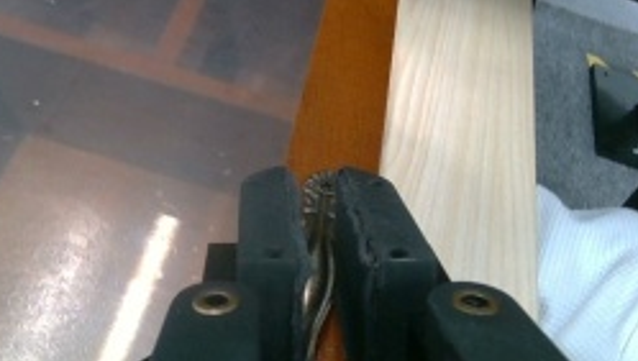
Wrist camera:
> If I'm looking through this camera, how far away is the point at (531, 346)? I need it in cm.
6.7 centimeters
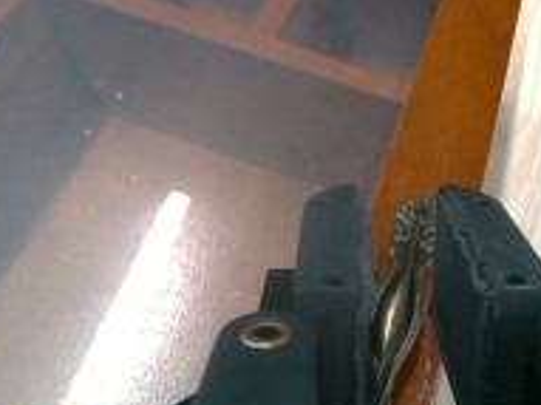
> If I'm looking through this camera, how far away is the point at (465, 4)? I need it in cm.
17.0 centimeters
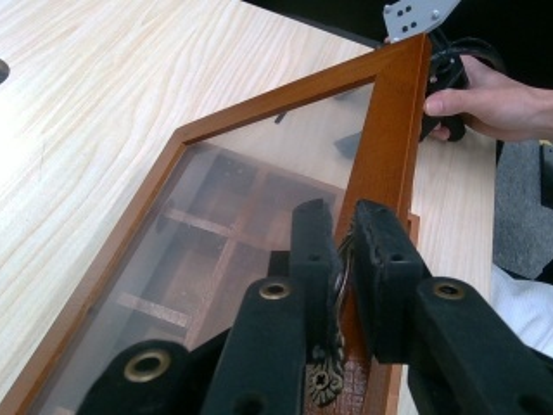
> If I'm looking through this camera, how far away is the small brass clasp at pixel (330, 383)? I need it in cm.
8.4 centimeters
